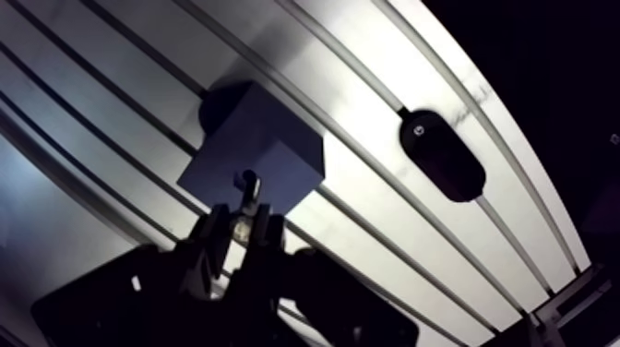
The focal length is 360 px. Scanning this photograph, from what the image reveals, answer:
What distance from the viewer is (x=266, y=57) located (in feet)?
0.856

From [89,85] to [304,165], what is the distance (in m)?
0.217

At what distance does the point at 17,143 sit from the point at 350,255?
385 mm

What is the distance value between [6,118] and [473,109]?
480mm

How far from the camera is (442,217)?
331 mm

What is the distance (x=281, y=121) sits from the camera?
0.816 feet

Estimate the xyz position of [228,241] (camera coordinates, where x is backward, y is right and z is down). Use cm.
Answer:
(-16.5, -3.7, 2.8)

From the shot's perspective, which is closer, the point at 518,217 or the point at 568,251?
the point at 518,217

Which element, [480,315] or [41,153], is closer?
[41,153]

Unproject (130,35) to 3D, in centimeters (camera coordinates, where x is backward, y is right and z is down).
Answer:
(-25.4, -14.9, -12.5)

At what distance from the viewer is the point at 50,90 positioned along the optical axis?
27.6 cm

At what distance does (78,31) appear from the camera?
0.245 meters

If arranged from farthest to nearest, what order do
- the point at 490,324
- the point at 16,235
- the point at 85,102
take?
the point at 490,324 > the point at 16,235 > the point at 85,102

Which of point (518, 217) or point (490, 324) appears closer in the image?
point (518, 217)

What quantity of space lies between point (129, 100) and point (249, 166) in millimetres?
148

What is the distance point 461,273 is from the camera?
37.1cm

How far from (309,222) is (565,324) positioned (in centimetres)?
284.1

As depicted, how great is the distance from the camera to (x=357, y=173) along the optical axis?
12.20 inches

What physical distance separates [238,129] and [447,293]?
32.8 cm

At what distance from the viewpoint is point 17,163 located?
29.7cm

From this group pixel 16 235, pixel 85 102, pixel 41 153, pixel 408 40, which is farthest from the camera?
pixel 16 235

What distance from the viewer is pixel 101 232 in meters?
0.336

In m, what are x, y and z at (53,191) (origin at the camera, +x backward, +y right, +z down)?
(-0.313, -0.274, 0.009)
